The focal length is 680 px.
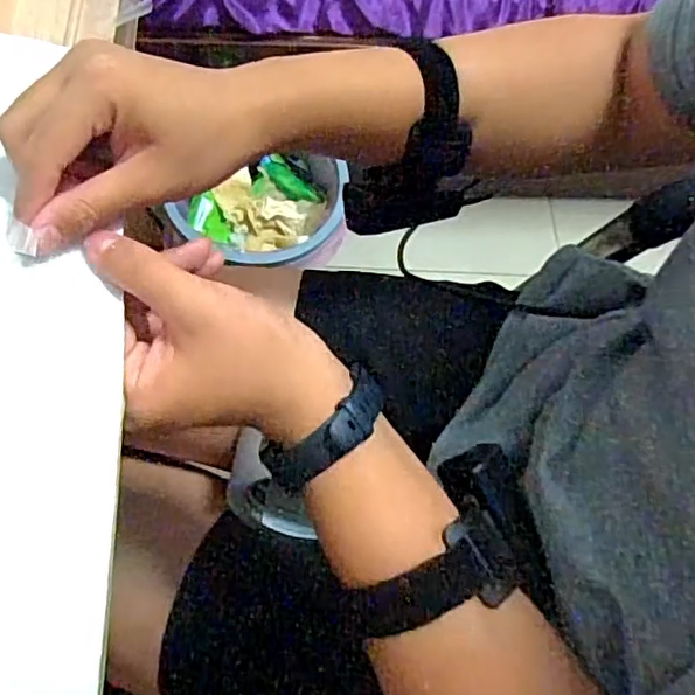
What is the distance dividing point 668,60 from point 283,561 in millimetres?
390

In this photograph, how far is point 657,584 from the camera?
1.104 ft

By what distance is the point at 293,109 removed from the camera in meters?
0.32

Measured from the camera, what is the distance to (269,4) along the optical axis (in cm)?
75.4

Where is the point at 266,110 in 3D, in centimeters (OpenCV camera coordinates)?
(-4.1, -11.6, 31.4)

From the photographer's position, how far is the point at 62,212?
0.28 m

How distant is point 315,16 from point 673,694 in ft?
2.37

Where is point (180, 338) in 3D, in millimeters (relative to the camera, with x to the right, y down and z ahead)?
(-75, -6, 292)

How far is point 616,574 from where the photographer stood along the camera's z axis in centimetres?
35.0

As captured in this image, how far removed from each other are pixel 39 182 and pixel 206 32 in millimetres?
576

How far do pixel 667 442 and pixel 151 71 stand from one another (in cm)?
28.5

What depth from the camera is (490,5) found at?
80.6 centimetres

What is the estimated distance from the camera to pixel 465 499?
0.38 metres

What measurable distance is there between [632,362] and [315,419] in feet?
0.61

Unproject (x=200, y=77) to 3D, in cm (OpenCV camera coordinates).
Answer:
(-7.3, -13.2, 30.6)

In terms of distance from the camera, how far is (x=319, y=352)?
1.063 feet

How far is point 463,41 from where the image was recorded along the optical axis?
0.39 meters
